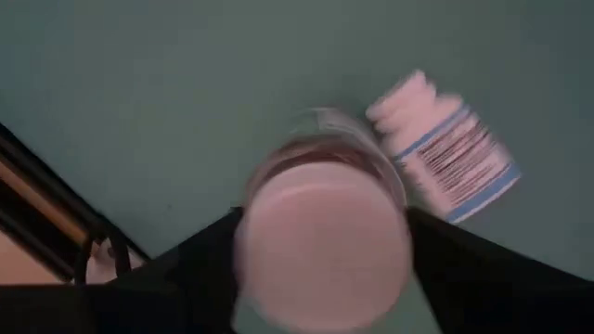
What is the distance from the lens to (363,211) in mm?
80

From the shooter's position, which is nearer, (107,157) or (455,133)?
(455,133)

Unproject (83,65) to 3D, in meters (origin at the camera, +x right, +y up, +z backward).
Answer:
(-0.147, 0.071, -0.203)

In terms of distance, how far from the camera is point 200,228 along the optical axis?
0.728 ft

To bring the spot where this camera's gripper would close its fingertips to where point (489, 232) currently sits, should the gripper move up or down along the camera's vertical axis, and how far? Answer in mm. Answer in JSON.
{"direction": "down", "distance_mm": 24}

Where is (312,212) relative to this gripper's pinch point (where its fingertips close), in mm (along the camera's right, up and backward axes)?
(-7, 7, 29)

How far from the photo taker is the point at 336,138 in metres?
0.11

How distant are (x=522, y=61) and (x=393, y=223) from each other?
16.7 cm

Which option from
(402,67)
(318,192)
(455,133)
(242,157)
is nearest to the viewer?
(318,192)

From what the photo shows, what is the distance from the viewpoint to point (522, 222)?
0.660 feet

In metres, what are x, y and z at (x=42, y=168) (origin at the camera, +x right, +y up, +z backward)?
(-0.187, 0.001, -0.215)

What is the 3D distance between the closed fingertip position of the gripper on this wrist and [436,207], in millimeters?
88

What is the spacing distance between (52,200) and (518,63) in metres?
0.33

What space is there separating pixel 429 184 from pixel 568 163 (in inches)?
4.18

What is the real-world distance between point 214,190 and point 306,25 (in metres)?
0.13

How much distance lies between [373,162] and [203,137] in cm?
14.2

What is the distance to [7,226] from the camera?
22.3cm

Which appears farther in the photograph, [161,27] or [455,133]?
[161,27]

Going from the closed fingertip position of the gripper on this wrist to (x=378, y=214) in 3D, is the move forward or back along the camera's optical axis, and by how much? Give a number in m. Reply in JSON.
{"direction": "back", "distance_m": 0.029}

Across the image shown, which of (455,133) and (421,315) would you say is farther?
(421,315)

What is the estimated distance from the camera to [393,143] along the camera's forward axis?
0.16 metres

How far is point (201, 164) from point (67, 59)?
116mm

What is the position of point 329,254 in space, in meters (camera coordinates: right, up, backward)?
(0.008, -0.023, -0.083)

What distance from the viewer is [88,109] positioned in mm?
210

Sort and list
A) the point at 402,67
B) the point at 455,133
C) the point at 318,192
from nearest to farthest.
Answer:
the point at 318,192
the point at 455,133
the point at 402,67

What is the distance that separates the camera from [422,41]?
18.2cm

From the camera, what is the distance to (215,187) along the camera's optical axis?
0.702 ft
